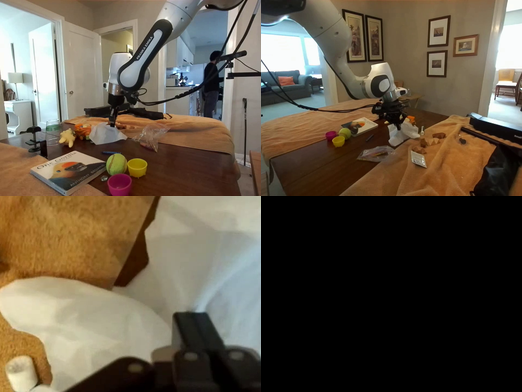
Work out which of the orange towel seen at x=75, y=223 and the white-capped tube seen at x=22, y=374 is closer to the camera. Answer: The orange towel.
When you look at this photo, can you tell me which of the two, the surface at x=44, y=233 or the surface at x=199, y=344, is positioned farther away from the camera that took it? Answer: The surface at x=44, y=233.
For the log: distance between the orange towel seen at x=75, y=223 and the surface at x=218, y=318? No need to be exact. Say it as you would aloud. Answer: Nine centimetres.
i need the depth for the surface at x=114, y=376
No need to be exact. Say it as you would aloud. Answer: Twelve centimetres.
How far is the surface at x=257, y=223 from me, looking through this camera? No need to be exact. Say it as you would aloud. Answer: Sixteen centimetres.
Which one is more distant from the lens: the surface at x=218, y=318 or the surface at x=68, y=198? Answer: The surface at x=68, y=198.
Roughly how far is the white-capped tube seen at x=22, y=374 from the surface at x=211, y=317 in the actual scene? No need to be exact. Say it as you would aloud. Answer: Fifteen centimetres.
